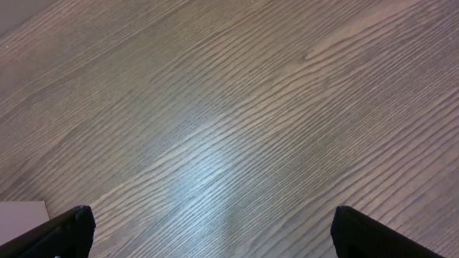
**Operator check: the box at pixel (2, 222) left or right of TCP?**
left

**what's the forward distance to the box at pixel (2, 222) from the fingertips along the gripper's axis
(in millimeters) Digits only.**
143

